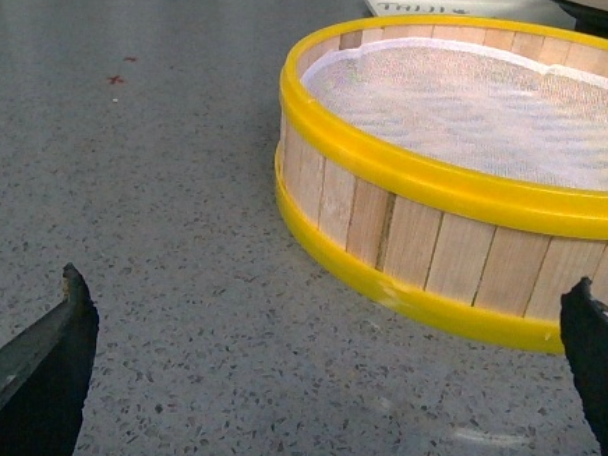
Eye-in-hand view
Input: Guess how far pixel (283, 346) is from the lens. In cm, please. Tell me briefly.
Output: 20.8 cm from the camera.
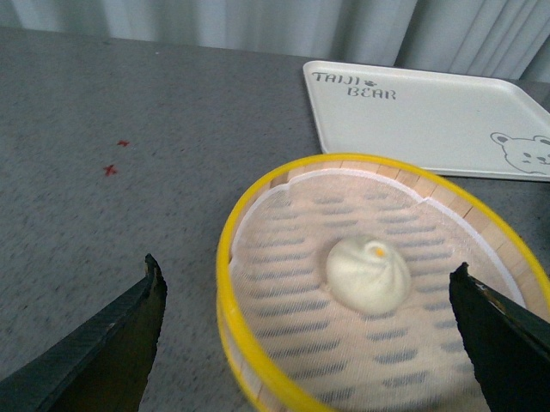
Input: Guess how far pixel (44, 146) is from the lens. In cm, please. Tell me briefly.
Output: 36.0 cm from the camera.
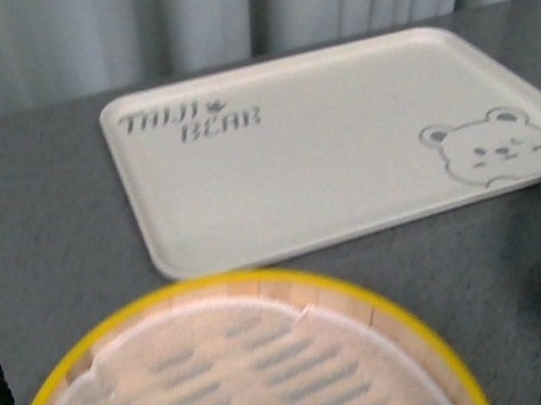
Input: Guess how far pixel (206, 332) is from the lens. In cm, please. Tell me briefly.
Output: 36.2 cm from the camera.
